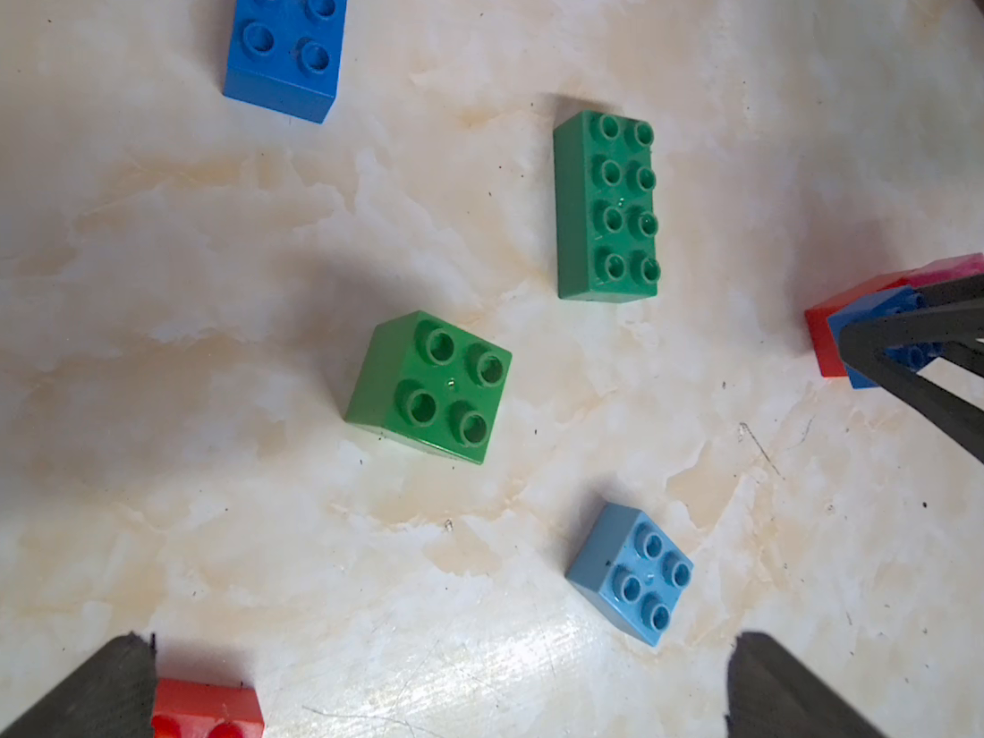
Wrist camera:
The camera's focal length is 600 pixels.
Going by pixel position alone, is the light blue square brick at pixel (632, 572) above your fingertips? Yes.
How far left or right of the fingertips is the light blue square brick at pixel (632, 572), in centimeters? Roughly 6.9cm right for the light blue square brick at pixel (632, 572).
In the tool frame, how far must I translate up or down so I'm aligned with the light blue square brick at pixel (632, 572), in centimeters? For the arm to point straight at the light blue square brick at pixel (632, 572), its up/down shift in the end effector's frame is 7.0cm down.
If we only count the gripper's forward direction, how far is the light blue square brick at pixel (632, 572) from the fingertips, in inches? 3.4in forward.
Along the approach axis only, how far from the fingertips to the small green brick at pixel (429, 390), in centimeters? 7.4cm ahead.
